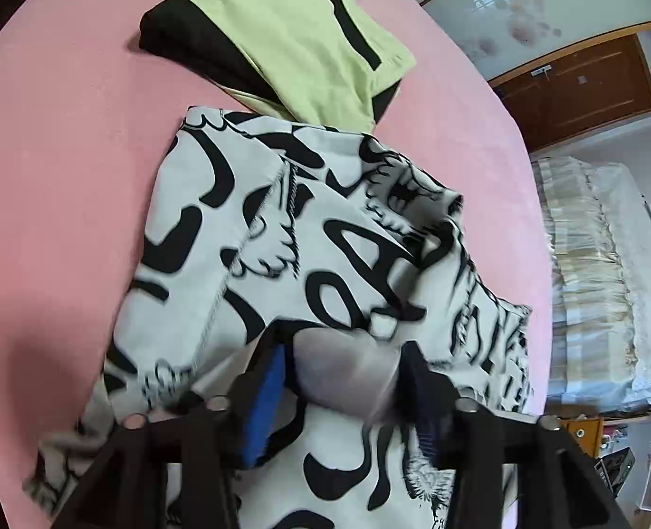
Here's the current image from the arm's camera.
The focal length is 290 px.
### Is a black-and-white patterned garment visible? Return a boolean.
true

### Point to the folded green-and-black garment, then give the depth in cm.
293,43, 22.1 centimeters

